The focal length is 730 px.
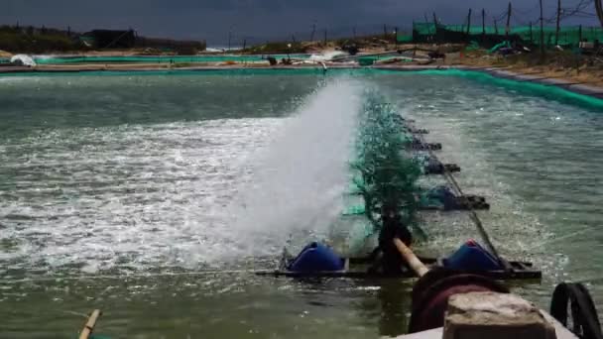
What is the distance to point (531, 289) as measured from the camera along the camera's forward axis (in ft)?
24.6

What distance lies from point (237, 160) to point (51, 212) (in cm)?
570

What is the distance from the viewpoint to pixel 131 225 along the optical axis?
35.5ft

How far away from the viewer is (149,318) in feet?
23.7

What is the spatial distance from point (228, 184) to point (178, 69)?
49755 millimetres

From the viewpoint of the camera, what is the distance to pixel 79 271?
8695 millimetres

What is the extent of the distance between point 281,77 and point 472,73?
1490 centimetres

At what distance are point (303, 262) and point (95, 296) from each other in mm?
2279

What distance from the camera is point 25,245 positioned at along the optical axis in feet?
32.5

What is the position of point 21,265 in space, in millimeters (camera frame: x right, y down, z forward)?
(-3476, 1187, 9008)

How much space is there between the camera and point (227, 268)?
8711mm

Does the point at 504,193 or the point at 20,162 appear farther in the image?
the point at 20,162

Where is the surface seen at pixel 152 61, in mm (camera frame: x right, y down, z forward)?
(-15122, -10902, 73562)

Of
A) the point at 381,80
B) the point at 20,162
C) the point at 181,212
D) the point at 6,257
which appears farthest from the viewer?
the point at 381,80

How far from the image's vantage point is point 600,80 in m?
32.5

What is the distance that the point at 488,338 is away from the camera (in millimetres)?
2883

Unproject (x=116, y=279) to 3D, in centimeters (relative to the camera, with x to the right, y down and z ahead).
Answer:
(-213, 126, 837)

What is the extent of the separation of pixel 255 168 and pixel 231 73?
159 feet

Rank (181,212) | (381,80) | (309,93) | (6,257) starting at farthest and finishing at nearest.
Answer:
(381,80), (309,93), (181,212), (6,257)

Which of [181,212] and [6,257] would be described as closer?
[6,257]

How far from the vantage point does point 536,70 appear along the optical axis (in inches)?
1702

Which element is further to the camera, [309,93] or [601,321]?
[309,93]

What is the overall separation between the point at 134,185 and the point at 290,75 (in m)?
46.9
